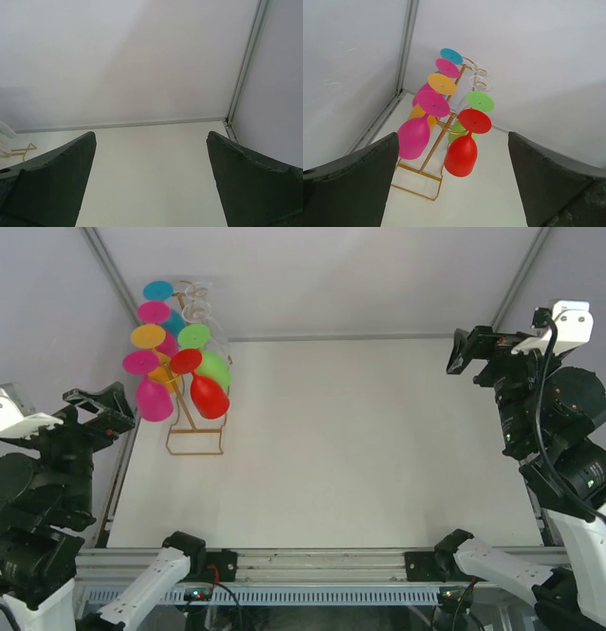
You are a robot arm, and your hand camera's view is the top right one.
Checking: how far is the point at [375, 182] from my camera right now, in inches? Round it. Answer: The point at [375, 182] sits about 4in away.
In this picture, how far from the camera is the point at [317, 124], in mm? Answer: Close to 424mm.
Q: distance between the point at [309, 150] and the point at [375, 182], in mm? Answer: approx 449mm
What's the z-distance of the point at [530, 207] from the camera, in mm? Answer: Close to 107mm.
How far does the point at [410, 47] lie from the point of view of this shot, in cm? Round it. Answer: 77cm, roughly.
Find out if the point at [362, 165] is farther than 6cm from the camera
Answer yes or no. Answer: Yes.
